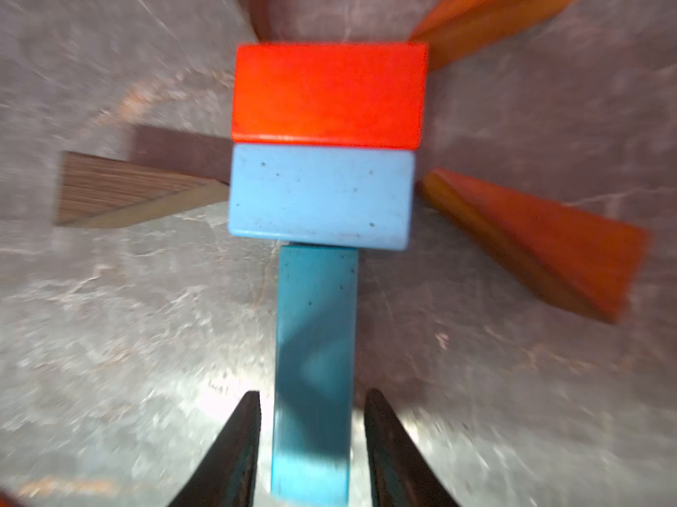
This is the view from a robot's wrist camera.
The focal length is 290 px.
In the eye-in-hand camera, how far vertically is the blue bar at [317, 270] from the gripper's approach line?
=> Up: 35 mm.
how far forward must the claw go to be level with the blue bar at [317, 270]
=> Around 26 mm.
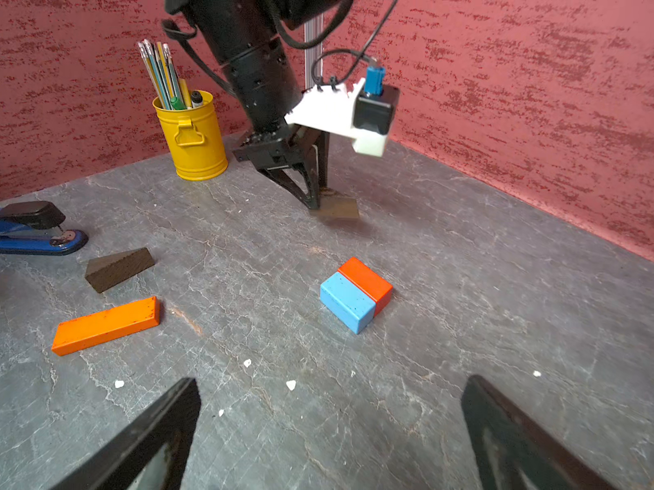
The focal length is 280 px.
how far forward must the claw go to be level with the orange bar at [83, 332]
=> Around 141 mm.
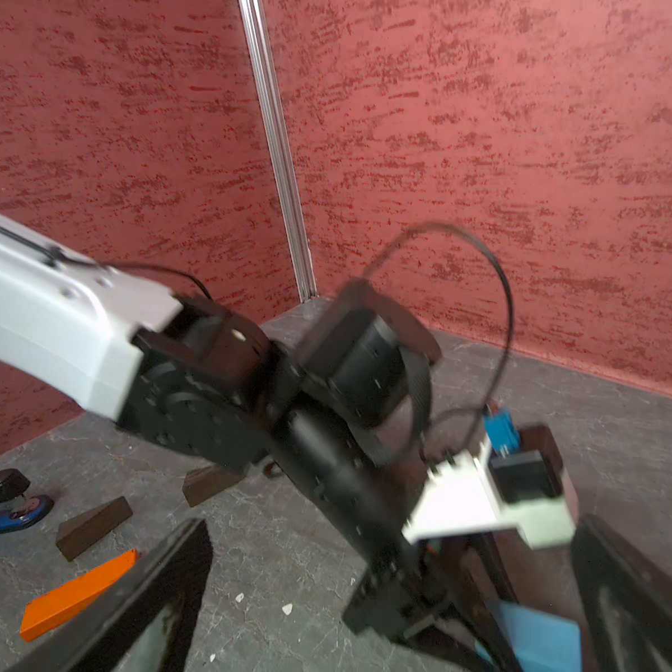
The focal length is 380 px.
how far forward must the claw go to be level with the orange bar
=> Around 138 mm.
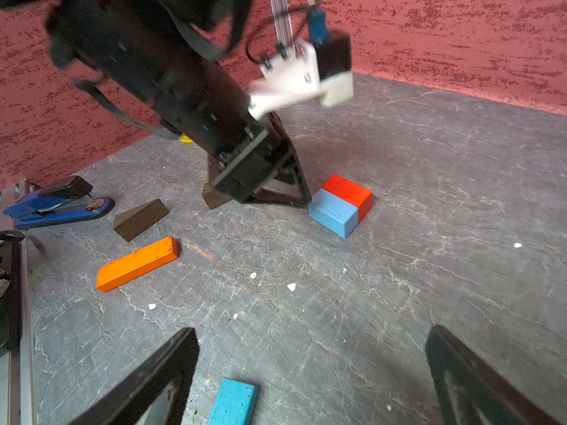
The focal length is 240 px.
how far forward must the claw go to be level with the orange bar at [126, 268]
=> Around 163 mm.
